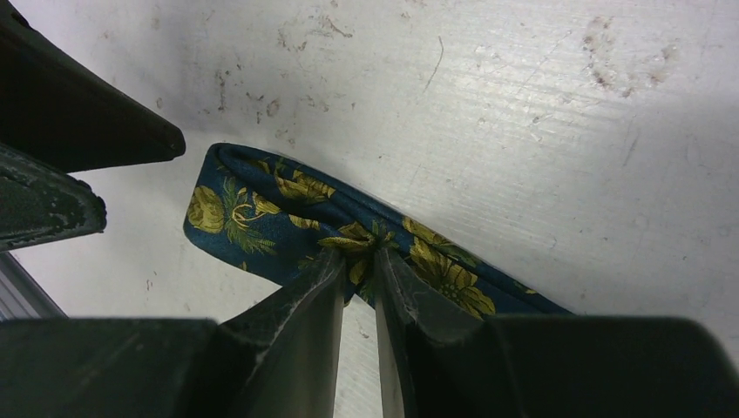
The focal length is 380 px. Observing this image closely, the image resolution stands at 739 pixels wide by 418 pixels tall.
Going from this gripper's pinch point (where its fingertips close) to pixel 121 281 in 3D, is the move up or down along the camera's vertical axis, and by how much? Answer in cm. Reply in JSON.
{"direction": "down", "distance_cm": 4.0}

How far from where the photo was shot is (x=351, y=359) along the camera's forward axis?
7.00 inches

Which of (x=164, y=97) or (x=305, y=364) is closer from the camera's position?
(x=305, y=364)

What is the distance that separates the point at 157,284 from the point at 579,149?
0.272 m

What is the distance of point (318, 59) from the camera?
0.165 m

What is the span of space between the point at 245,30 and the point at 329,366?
0.161 metres

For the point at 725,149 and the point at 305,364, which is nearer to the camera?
the point at 305,364

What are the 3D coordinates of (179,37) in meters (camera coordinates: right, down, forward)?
(-0.108, -0.098, 0.215)

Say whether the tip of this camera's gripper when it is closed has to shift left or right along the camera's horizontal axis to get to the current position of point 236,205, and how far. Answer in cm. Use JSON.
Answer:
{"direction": "left", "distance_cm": 5.1}

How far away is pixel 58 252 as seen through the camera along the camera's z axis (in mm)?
361

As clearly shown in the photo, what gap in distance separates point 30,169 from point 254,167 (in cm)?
7.4

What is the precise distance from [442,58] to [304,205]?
7.8cm

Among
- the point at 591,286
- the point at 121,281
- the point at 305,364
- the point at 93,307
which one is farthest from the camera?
the point at 93,307

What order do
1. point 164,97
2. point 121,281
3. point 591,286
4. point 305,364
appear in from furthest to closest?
1. point 121,281
2. point 164,97
3. point 591,286
4. point 305,364

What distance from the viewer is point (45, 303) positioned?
40.5 centimetres

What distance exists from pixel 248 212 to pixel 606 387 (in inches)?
5.66

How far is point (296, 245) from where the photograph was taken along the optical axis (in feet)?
0.512

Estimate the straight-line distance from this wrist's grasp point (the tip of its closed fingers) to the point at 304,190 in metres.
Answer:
0.037

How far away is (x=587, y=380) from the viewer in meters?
0.030

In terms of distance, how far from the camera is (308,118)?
17.2 centimetres

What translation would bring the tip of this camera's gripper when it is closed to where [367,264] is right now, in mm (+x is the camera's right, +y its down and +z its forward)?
(3, 4, 3)

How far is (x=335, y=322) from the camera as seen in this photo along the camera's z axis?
5.12 inches

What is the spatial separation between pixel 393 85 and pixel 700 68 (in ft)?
0.303

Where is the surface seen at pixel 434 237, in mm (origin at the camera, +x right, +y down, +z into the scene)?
(26, 11, 144)

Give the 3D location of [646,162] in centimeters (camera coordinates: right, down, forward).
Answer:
(8.0, -1.3, 10.7)

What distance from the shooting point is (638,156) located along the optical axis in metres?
0.108

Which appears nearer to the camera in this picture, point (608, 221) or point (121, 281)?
point (608, 221)
